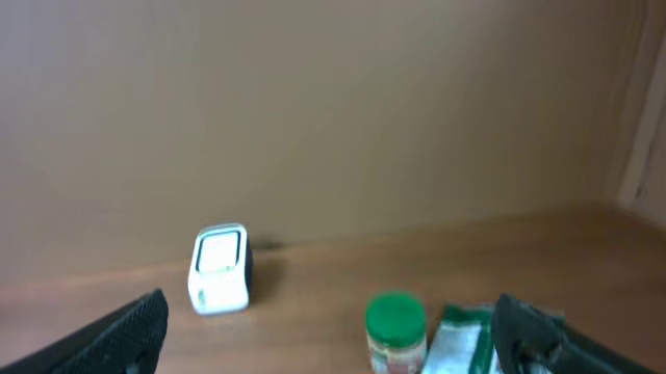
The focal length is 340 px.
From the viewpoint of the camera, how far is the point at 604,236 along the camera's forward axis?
0.555m

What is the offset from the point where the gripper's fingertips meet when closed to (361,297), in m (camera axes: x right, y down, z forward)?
(0.049, 0.137, 0.422)

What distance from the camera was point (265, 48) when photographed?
50.9 cm

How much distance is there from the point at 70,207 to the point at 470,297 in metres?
0.705

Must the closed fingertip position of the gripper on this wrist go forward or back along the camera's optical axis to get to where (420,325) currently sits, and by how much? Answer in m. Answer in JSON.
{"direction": "forward", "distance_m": 0.264}

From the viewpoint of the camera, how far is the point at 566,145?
0.591 m

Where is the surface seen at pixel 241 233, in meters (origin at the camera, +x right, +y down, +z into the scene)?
(-0.149, 0.080, 0.571)

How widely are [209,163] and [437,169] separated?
0.403 meters

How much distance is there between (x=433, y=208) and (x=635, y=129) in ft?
1.206

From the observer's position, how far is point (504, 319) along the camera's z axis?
8.9cm

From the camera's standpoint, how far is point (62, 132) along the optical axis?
1.826ft

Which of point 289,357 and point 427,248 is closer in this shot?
point 289,357

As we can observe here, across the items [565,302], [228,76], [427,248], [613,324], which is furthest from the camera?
[427,248]

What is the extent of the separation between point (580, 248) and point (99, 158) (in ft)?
2.678

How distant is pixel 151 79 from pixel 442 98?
46.5 centimetres

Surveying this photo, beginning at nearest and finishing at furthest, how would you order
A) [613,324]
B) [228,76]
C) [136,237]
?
[613,324] → [228,76] → [136,237]

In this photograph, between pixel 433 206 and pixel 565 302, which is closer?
pixel 565 302

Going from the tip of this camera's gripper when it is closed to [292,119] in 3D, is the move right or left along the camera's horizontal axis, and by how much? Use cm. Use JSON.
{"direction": "left", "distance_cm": 6.1}

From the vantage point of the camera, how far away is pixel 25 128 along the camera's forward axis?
0.551 meters

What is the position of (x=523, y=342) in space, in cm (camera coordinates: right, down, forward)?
(4.6, 3.7, 7.9)

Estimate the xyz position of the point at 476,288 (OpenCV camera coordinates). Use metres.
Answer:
(0.217, 0.152, 0.498)

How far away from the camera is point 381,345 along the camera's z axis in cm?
36.2

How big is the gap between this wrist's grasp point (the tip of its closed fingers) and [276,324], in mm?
439

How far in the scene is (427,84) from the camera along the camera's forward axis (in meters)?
0.540

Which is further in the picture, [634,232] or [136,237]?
[136,237]

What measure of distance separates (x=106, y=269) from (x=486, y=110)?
2.561 ft

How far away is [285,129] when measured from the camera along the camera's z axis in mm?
566
